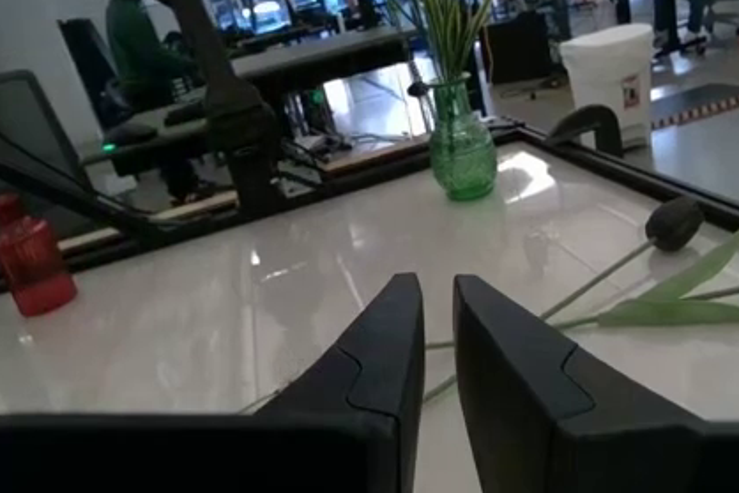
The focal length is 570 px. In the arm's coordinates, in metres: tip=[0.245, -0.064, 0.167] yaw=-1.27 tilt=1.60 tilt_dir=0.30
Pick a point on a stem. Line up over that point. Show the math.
Stem: at (601, 276)
Going straight down, the gripper lands: below the picture
Error right in the picture ≈ 0.113 m
Error up in the picture ≈ 0.291 m
Picture right, in the arm's axes = (cos(yaw), sin(yaw)) = (cos(-1.27), sin(-1.27)) = (0.296, -0.955)
Picture up, in the arm's axes = (-sin(yaw), cos(yaw)) = (0.955, 0.296)
Move = error right * picture right + error up * picture up = 0.113 * (0.296, -0.955) + 0.291 * (0.955, 0.296) = (0.311, -0.022) m
Target = tip + move = (0.245, -0.064) + (0.311, -0.022) = (0.556, -0.086) m
Length of the move = sqrt(0.311^2 + (-0.022)^2) = 0.312 m
Lined up before the move (within 0.02 m)? 0.312 >= 0.02, so no
